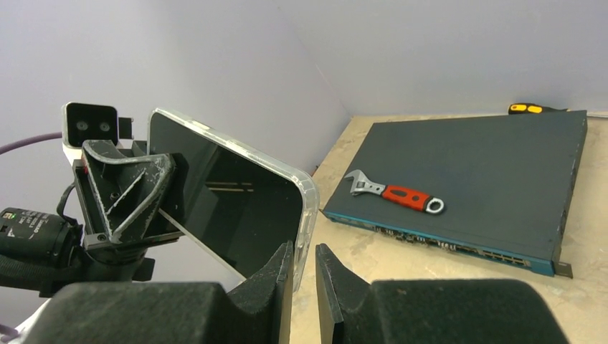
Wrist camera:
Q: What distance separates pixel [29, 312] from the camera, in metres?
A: It's 0.575 m away.
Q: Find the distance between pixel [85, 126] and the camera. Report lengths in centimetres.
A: 28.5 cm or so.
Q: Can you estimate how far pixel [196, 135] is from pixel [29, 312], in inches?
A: I get 26.2 in.
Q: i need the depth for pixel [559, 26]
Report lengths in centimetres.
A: Pixel [559, 26] sits about 48.6 cm away.
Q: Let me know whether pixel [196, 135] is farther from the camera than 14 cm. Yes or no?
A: yes
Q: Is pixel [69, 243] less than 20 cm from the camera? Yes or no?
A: no
